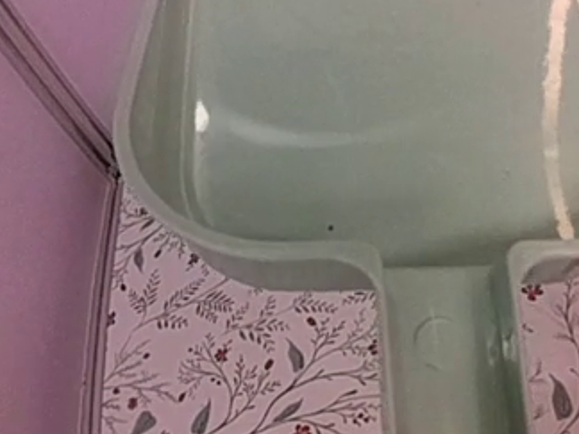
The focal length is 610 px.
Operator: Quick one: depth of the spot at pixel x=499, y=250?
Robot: ~14.3 centimetres
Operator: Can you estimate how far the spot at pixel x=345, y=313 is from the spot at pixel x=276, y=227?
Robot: ~35.5 centimetres
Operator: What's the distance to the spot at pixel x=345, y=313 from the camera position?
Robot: ~49.5 centimetres
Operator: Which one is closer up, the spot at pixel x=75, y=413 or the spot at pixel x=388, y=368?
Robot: the spot at pixel x=388, y=368
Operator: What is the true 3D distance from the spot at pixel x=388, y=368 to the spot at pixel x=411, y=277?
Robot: ~1.9 centimetres
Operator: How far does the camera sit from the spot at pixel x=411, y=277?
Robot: ~11.7 centimetres
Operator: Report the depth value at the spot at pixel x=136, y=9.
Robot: ~62.9 centimetres
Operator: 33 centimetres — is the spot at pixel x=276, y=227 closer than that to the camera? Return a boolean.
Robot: true
